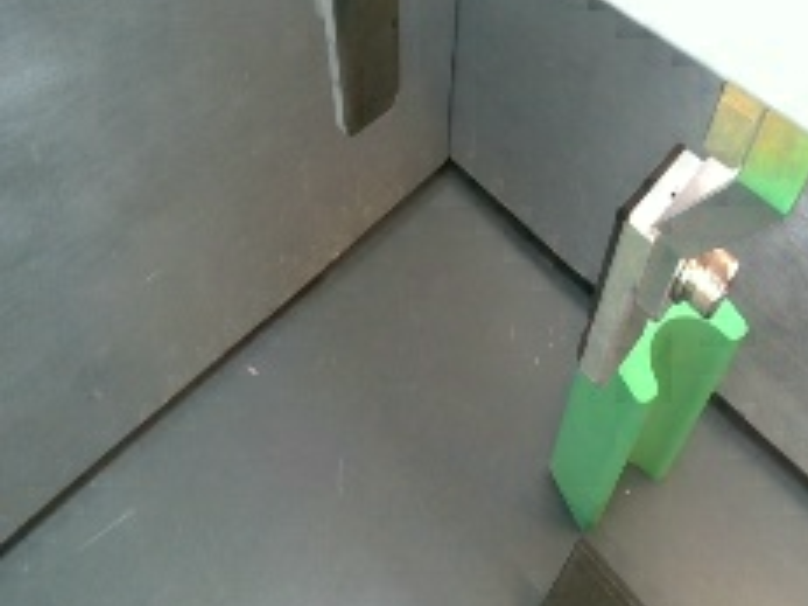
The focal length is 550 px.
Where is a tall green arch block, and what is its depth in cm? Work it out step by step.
Location: (603, 436)
Endpoints: (554, 471), (742, 338)
Span in the image = sqrt((742 - 554)^2 + (471 - 338)^2) = 230 px
Real span ≈ 10.7 cm
Depth = focal length * real span / span in the image = 550 * 10.7 / 230 = 25.6 cm
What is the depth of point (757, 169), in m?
0.09
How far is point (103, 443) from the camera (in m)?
0.30
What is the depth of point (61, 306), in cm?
28.5
